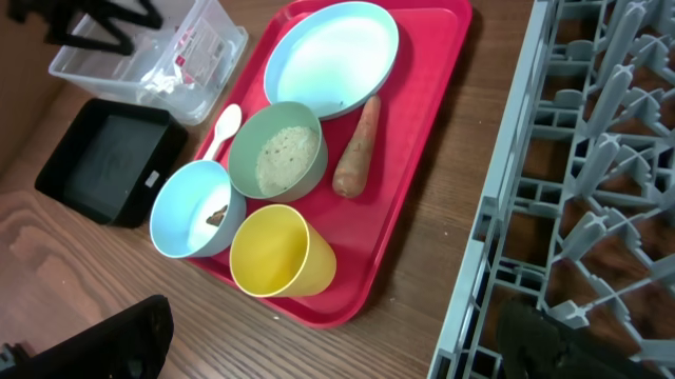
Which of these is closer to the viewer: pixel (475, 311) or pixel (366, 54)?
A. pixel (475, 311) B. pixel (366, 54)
A.
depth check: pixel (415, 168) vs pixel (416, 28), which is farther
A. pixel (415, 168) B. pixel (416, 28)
B.
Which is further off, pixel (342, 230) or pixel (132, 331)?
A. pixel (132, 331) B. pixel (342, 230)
B.
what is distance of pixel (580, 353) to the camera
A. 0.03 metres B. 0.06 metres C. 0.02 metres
B.
